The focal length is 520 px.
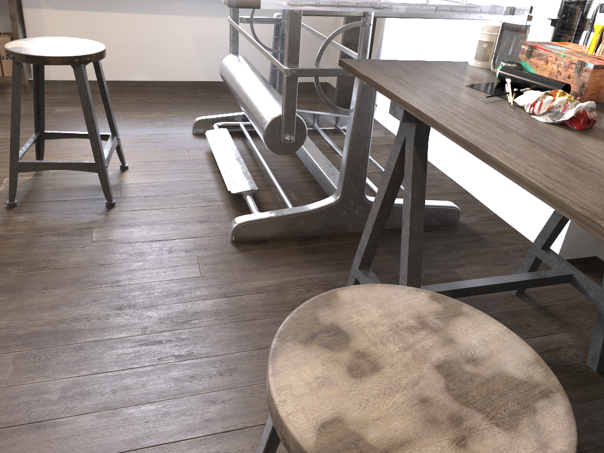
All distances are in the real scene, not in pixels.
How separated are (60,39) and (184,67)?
1589 millimetres

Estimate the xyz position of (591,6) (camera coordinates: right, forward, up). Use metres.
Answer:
(0.67, 1.19, 0.51)

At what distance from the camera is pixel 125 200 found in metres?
1.92

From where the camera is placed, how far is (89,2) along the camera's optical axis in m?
3.01

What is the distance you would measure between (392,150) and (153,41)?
2.60 metres

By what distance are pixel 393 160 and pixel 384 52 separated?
1965 mm

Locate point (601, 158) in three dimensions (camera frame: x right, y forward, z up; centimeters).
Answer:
(44, 77, 10)

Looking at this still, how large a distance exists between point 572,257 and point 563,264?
0.47 m

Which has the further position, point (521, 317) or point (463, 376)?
point (521, 317)

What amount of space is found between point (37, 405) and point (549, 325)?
131cm

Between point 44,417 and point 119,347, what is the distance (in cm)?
23

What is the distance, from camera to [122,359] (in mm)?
1241

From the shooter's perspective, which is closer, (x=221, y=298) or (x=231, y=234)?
(x=221, y=298)

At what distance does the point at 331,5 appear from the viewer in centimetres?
134

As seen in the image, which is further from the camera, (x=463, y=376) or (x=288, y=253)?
(x=288, y=253)

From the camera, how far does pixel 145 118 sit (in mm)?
2697

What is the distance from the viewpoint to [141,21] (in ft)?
10.3

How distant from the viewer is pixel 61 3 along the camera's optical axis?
9.74 feet

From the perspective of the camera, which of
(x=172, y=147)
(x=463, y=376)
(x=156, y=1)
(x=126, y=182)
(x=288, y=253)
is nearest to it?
(x=463, y=376)

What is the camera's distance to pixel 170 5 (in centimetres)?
314

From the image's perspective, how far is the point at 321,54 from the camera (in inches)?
61.7

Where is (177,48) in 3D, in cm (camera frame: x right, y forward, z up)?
(-79, 328, 113)

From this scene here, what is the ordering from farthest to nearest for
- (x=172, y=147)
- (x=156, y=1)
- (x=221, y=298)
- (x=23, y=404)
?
1. (x=156, y=1)
2. (x=172, y=147)
3. (x=221, y=298)
4. (x=23, y=404)
